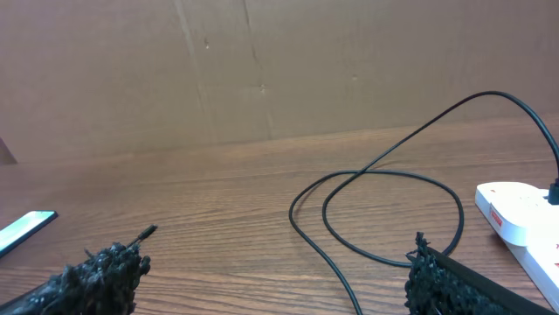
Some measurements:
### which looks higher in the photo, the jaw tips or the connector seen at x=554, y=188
The connector seen at x=554, y=188 is higher in the photo.

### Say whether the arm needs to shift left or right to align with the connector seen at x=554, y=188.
Confirmed: right.

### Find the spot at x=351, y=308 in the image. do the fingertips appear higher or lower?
The fingertips are higher in the image.

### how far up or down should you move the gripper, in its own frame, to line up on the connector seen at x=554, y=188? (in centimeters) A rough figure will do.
Shift 6 centimeters down.

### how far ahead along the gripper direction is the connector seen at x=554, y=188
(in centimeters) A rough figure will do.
Estimated 15 centimeters.

